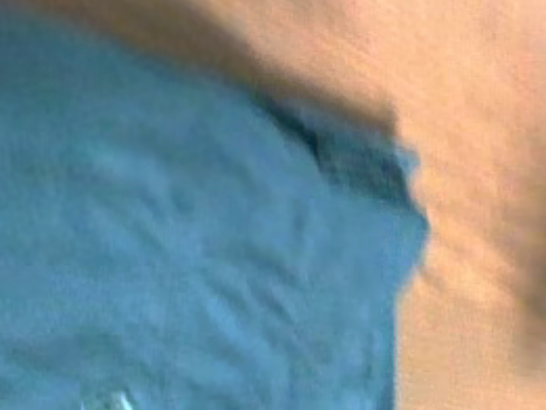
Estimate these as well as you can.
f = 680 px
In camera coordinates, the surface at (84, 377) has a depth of 26.3 cm.
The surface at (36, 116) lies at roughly 24.5 cm from the camera.
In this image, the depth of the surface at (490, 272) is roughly 35.0 cm.
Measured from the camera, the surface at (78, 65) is 24.9 cm away.
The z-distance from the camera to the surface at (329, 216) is 30.1 cm.
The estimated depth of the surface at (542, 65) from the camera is 34.8 cm.
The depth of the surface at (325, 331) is 30.8 cm.
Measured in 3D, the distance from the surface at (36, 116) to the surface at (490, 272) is 23.0 cm.
